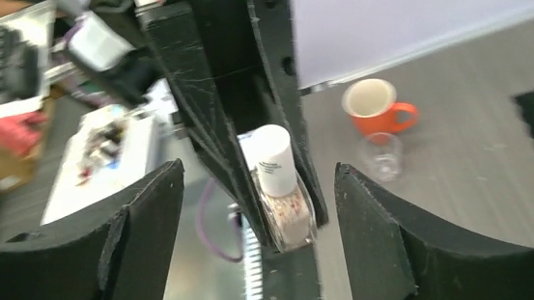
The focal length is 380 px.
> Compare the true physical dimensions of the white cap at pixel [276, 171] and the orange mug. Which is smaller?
white cap
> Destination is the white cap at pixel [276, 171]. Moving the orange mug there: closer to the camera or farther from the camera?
closer
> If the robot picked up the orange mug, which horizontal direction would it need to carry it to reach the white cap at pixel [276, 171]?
left
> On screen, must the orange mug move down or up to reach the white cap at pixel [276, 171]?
down
